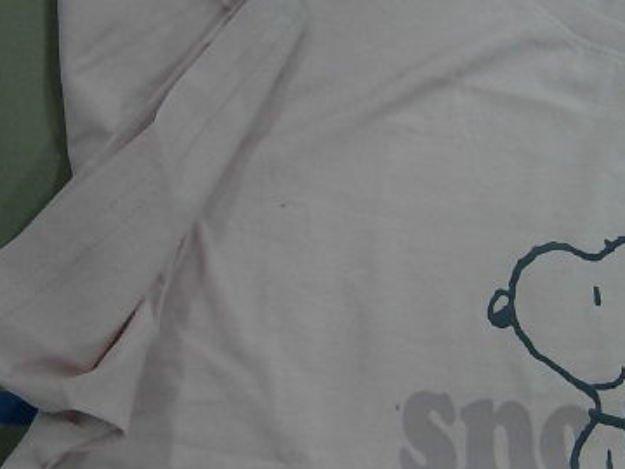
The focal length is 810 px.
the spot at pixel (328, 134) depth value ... 32 cm
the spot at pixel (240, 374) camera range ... 29 cm
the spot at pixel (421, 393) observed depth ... 32 cm
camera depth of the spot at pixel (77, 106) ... 28 cm
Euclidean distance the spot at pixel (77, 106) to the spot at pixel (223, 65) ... 6 cm
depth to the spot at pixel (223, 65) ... 30 cm
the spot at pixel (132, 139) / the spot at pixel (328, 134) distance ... 8 cm
